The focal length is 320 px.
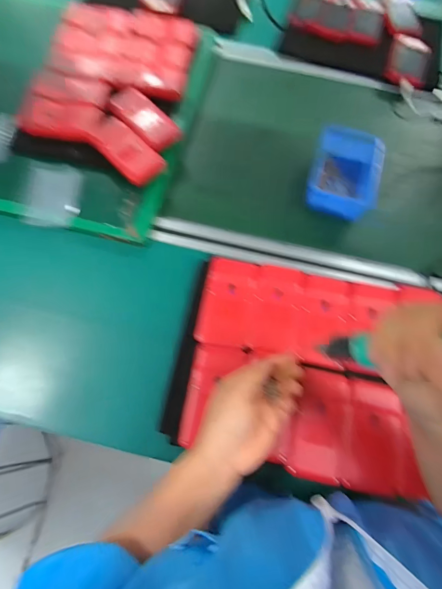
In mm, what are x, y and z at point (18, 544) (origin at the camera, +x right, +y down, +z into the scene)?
(-624, 771, 995)

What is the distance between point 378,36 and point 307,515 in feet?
3.11

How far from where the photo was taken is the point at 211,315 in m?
0.42

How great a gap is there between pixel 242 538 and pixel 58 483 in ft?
3.35

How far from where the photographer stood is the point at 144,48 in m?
0.61

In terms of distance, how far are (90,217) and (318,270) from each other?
0.36 metres

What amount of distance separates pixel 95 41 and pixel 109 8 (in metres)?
0.11

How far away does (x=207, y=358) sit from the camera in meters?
0.40

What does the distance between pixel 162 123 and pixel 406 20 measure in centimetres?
65.7

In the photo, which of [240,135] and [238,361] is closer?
[238,361]

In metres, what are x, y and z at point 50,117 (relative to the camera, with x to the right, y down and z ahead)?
(-0.288, -0.298, 0.545)

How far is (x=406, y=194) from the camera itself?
0.70 metres

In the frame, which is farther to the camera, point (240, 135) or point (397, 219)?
point (397, 219)

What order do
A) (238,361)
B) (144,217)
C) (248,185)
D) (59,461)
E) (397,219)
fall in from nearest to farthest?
(238,361), (144,217), (248,185), (397,219), (59,461)

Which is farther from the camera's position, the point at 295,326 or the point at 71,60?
the point at 71,60

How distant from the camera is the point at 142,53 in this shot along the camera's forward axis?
0.61m

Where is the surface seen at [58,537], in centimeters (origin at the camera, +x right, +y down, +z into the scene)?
(-50.6, 75.6, 100.5)

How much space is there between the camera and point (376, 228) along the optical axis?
811 millimetres

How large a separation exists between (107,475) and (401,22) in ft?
4.85

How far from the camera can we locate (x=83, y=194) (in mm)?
514

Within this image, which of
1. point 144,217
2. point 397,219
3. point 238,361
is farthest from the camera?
point 397,219

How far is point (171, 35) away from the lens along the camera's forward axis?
24.55 inches

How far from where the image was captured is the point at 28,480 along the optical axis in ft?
3.35
